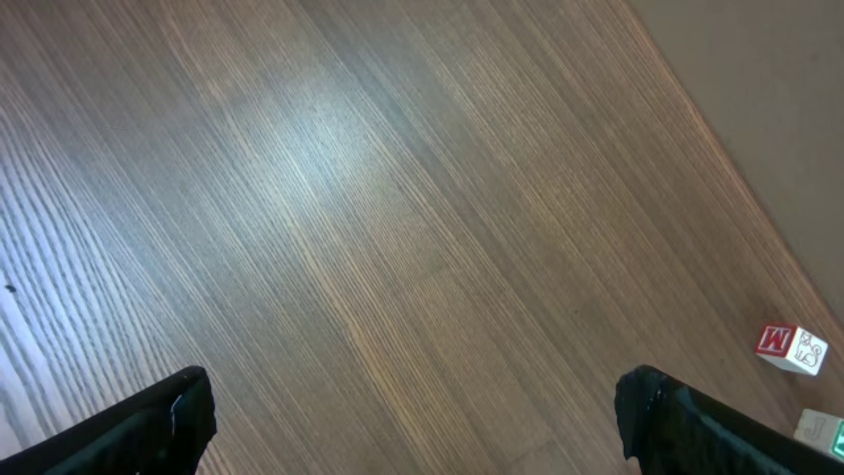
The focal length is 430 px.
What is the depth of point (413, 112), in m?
0.37
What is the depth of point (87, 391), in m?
0.31
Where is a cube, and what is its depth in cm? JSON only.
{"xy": [789, 347], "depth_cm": 34.8}
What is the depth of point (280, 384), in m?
0.33
